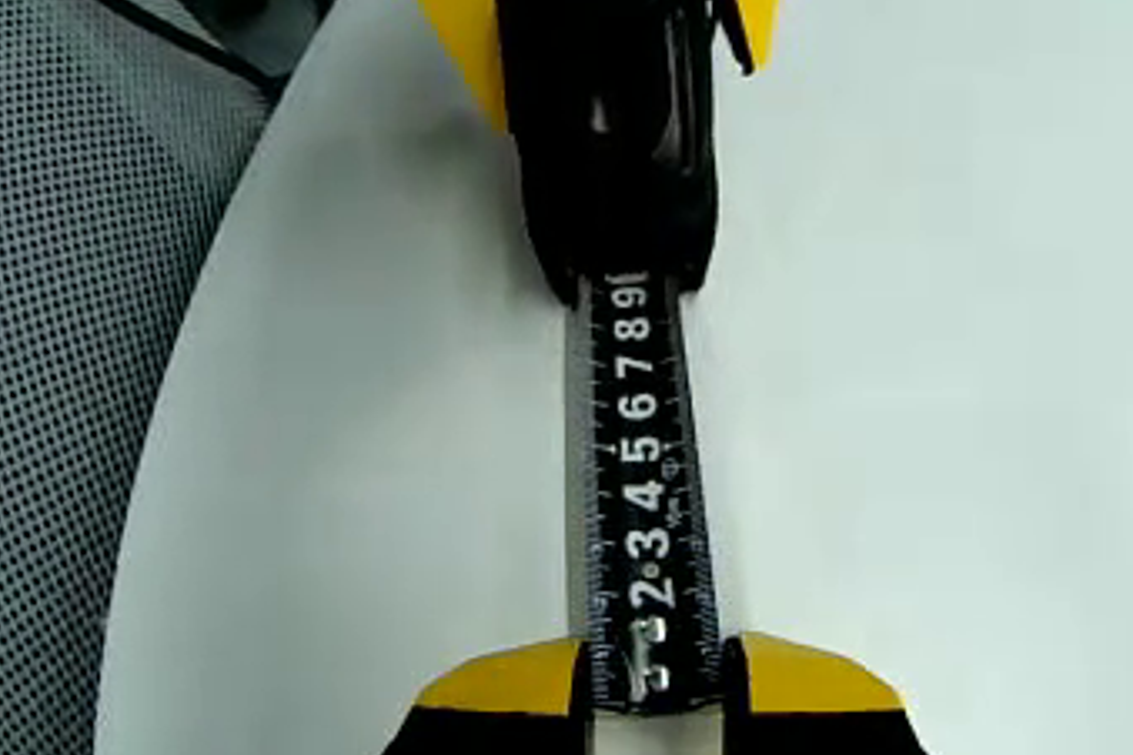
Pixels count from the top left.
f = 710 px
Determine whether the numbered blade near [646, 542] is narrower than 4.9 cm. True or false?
true
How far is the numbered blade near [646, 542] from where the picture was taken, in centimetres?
12.9 cm
